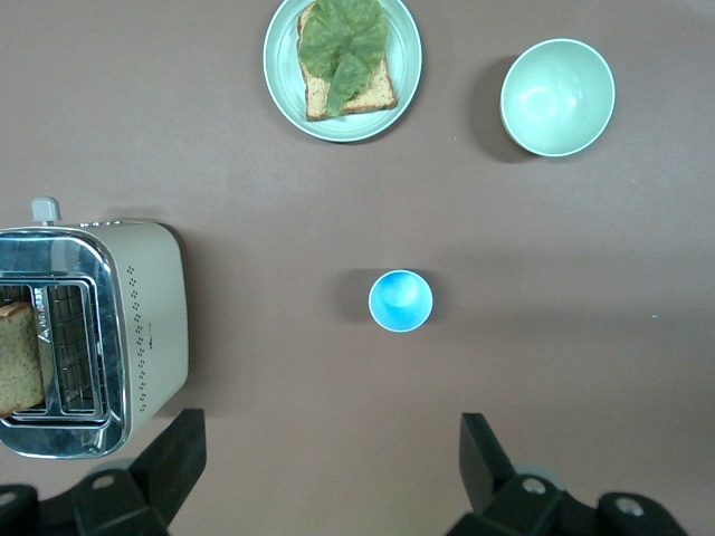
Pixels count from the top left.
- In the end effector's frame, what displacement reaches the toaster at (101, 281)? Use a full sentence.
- Using the gripper's own axes, the move from the fingertips to the toaster at (101, 281) is 252 mm left, 29 mm up and 272 mm forward.
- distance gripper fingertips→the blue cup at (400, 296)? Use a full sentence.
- The gap between the jaw tips and the blue cup at (400, 296) is about 441 mm.
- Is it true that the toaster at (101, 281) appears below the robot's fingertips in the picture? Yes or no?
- No.
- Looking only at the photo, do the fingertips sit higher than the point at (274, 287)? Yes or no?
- No.
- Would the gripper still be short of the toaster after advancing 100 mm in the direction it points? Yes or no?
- yes
